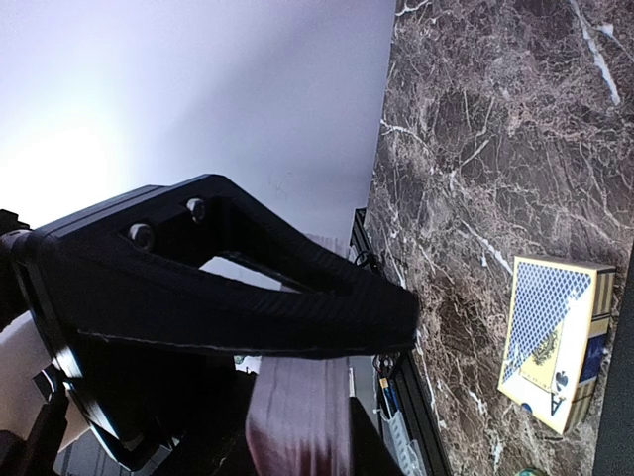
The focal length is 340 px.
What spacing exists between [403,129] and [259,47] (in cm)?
24.5

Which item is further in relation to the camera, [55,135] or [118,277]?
[55,135]

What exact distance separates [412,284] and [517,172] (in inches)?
8.23

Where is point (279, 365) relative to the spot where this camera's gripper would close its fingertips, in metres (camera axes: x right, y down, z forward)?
(-0.007, -0.023, -0.021)

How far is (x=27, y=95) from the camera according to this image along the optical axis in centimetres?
42.3

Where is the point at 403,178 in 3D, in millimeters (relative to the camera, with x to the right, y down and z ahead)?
(120, -75, 408)

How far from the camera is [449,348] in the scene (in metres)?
0.290

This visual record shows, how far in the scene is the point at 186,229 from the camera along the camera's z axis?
91 mm

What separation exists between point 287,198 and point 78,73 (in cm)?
43.2

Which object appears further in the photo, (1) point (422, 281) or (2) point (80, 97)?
(2) point (80, 97)

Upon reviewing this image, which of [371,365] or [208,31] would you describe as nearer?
[208,31]

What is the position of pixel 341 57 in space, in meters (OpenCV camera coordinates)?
(0.051, -0.273, 0.461)

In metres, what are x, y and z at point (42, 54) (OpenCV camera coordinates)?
(-0.443, -0.307, 0.387)

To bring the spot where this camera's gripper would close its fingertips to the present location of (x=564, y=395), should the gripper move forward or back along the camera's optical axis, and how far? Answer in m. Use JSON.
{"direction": "forward", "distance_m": 0.035}

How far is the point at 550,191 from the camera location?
16.9 cm

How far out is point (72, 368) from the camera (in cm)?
6.8

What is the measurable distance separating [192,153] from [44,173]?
1.046ft

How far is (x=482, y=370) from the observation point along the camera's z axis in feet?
0.767

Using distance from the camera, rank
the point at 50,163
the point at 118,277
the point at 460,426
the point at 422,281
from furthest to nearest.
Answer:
the point at 50,163 → the point at 422,281 → the point at 460,426 → the point at 118,277

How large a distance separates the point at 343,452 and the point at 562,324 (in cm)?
14.4

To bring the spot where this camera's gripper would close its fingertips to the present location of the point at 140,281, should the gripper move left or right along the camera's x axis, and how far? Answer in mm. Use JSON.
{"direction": "left", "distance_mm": 34}

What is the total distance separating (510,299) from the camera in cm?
20.9

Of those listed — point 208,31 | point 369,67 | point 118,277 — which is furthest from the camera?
point 369,67

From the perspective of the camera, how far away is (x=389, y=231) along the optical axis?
1.513ft

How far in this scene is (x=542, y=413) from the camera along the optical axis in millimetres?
141

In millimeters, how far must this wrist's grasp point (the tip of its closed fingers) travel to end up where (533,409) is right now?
149

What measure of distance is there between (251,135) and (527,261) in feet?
1.491
